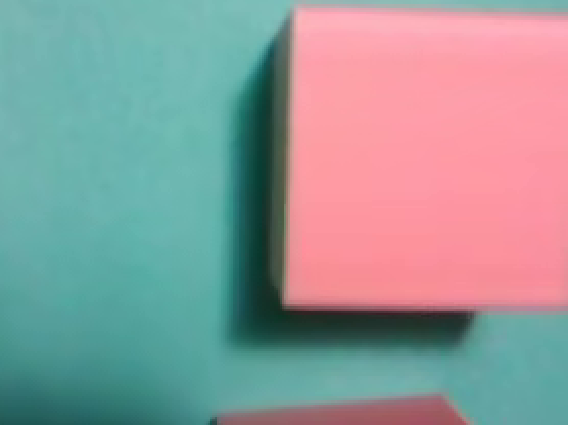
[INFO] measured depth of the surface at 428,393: 13.4 cm.
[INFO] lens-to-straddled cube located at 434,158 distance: 10.2 cm.
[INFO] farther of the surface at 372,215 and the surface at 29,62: The surface at 29,62.
